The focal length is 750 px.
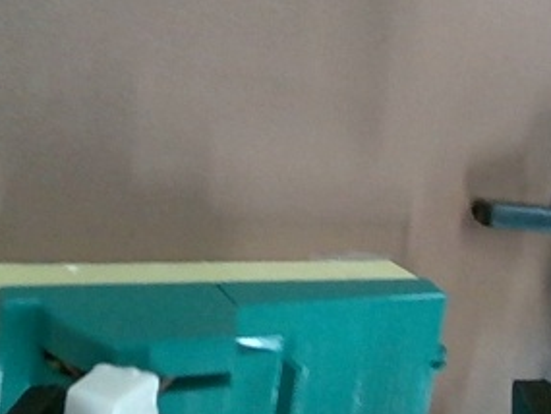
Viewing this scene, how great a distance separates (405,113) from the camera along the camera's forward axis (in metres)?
0.231

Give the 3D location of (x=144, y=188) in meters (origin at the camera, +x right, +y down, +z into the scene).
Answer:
(-0.034, -0.005, 0.200)

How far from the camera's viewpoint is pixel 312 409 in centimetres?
19.8

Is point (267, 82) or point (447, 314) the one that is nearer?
point (267, 82)

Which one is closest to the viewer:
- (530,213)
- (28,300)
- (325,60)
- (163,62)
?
(28,300)

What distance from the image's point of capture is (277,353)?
18.9cm

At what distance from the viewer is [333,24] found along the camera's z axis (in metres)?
0.212

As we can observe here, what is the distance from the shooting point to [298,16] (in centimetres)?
20.6

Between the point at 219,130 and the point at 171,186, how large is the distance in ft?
0.065

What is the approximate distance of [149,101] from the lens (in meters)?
0.194

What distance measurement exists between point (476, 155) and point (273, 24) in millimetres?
88

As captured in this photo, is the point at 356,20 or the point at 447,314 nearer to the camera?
the point at 356,20

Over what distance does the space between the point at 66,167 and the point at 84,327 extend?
0.045 metres

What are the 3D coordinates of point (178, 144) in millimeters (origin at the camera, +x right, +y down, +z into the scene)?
(-25, -17, 201)

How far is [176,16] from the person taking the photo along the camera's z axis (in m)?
0.191

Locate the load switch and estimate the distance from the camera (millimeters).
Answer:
(242,382), 184 millimeters

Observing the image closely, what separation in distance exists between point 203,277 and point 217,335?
35 millimetres

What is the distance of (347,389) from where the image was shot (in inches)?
7.96
